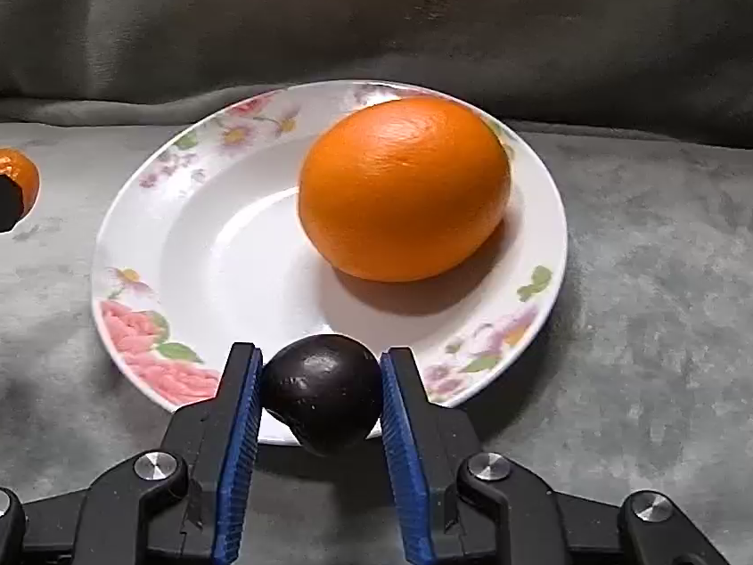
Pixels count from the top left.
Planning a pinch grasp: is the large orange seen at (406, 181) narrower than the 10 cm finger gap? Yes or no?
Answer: yes
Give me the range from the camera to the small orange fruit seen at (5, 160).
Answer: approx. 16.2 cm
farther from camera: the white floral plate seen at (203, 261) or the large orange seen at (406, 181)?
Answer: the white floral plate
